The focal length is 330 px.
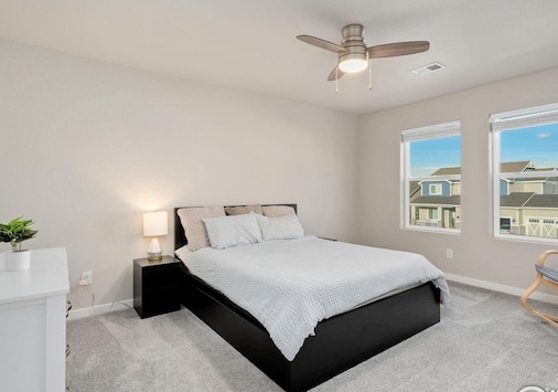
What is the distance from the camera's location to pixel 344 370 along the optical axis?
2.17m

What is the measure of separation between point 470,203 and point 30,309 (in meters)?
4.38

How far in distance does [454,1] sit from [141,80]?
3008mm

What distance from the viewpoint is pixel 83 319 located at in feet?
10.5

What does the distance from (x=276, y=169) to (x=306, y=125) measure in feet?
2.86

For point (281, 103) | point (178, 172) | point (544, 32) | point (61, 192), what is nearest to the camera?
point (544, 32)

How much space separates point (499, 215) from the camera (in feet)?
12.6

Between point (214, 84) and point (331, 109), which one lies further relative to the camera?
point (331, 109)

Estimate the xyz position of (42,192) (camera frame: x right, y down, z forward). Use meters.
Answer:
(-2.16, -0.02, 3.12)

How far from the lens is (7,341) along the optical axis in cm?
136

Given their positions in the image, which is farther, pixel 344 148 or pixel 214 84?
pixel 344 148

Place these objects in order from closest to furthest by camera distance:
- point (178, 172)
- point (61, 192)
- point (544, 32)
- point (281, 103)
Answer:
point (544, 32) < point (61, 192) < point (178, 172) < point (281, 103)

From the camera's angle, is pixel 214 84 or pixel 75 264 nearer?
pixel 75 264

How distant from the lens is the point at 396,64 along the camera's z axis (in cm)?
331

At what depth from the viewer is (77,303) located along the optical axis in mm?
3275

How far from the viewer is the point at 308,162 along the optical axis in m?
4.94

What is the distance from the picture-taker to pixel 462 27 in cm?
254

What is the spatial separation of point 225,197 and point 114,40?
1.97m

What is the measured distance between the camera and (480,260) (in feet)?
12.9

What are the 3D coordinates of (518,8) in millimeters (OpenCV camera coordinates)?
(1704, -1326, 2258)

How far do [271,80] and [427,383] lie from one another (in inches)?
130

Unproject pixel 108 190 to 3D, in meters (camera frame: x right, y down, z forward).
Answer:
(-1.72, -0.05, 3.42)

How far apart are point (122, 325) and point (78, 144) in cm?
178
